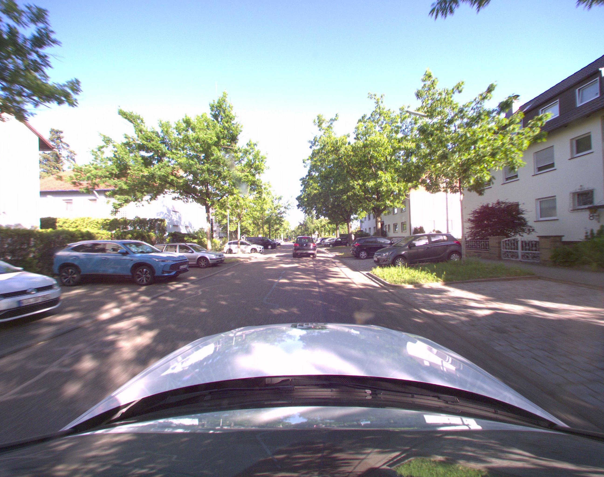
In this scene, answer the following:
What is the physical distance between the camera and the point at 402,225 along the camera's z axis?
32.3 metres

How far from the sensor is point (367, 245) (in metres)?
15.1

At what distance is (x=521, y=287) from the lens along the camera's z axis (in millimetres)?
5839

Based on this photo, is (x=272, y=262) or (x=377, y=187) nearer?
(x=272, y=262)

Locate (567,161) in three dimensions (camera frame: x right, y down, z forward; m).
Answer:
(13.77, -3.91, 11.91)

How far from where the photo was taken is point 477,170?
25.8 feet

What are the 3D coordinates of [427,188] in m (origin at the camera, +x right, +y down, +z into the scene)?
(5.59, -2.22, 10.37)

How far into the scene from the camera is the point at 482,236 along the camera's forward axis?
12.2 metres

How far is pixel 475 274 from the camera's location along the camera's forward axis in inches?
277

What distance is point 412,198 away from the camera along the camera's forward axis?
2951cm

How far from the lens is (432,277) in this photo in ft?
23.1

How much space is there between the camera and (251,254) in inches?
866

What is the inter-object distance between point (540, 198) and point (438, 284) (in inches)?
500

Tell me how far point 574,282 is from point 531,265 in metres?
2.73

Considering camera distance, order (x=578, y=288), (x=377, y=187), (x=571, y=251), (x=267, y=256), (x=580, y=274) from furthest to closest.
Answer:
(x=267, y=256) > (x=377, y=187) > (x=571, y=251) > (x=580, y=274) > (x=578, y=288)

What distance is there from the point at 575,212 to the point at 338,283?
543 inches

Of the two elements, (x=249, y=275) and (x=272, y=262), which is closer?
(x=249, y=275)

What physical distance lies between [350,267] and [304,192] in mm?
24255

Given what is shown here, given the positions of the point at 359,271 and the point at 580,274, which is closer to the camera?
the point at 580,274

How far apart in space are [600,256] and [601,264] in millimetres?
220

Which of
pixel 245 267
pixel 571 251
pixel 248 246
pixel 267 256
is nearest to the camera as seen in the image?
pixel 571 251

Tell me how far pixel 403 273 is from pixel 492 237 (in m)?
6.44

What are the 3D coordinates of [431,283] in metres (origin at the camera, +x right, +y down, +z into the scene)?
(3.75, 1.36, 6.75)
